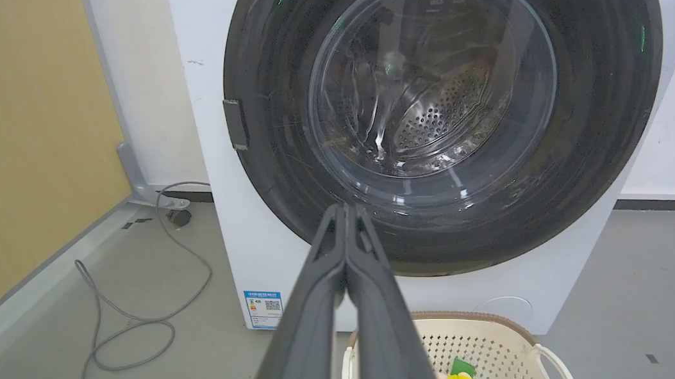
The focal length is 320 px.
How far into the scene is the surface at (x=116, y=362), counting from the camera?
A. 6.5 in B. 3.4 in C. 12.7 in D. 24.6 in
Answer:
D
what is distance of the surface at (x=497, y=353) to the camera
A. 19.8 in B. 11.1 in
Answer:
A
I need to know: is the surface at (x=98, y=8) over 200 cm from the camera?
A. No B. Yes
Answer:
A
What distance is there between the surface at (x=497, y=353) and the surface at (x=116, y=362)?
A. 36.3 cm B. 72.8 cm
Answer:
B
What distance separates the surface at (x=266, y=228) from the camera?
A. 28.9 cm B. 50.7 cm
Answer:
B
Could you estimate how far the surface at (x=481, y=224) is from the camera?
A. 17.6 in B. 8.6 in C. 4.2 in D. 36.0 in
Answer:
A
